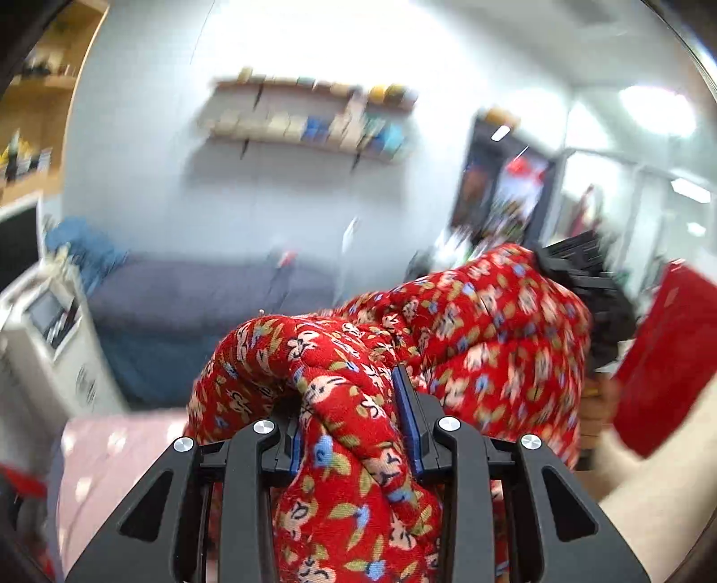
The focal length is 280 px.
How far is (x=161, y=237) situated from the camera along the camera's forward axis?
148.5 centimetres

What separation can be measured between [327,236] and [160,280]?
105.9 cm

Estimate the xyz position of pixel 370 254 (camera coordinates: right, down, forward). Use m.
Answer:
(0.095, -0.319, 1.838)

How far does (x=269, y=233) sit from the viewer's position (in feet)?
5.391

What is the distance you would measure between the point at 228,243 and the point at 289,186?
528mm

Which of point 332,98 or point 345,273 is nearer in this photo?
point 332,98

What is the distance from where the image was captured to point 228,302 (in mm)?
1164

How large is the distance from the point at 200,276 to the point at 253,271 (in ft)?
0.965

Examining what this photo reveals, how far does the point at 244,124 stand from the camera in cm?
124.2

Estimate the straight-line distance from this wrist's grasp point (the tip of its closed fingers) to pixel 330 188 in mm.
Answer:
1656

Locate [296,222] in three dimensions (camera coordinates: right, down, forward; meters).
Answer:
(-0.375, -0.498, 1.649)

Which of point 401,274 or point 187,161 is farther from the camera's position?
point 401,274

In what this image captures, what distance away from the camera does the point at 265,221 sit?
160.7 centimetres

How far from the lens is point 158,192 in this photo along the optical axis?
1.359 meters

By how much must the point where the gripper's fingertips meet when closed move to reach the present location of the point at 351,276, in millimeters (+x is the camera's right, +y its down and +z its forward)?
(-38, -207, 1742)

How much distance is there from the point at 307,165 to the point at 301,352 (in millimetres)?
1681

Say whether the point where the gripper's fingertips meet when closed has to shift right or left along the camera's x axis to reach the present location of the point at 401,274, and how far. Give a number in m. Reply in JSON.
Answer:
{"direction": "right", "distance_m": 0.320}

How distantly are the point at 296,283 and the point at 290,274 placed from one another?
8.4 centimetres

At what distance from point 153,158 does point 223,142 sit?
0.520 m

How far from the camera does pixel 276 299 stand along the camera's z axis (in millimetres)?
1278

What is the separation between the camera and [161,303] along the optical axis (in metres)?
1.070

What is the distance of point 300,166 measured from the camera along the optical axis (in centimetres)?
150.7

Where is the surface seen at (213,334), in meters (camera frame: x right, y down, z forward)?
(-0.661, 0.150, 1.149)
